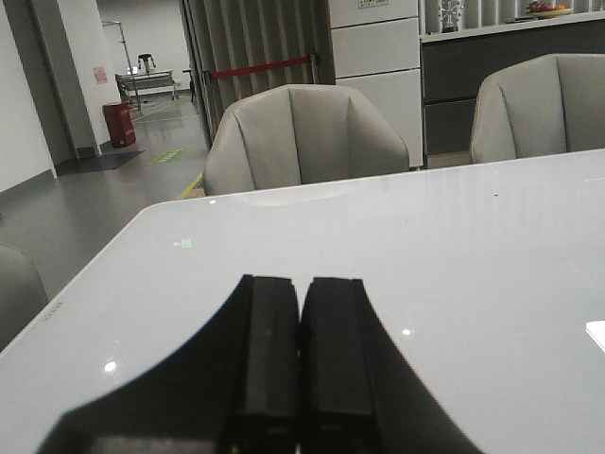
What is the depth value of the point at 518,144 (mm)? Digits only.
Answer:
1036
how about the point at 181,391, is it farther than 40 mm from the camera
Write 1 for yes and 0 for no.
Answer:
1
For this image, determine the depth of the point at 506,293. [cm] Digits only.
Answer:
47
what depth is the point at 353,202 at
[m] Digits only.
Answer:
0.78
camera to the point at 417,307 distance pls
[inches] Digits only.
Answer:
18
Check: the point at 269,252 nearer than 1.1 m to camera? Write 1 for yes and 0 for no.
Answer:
1
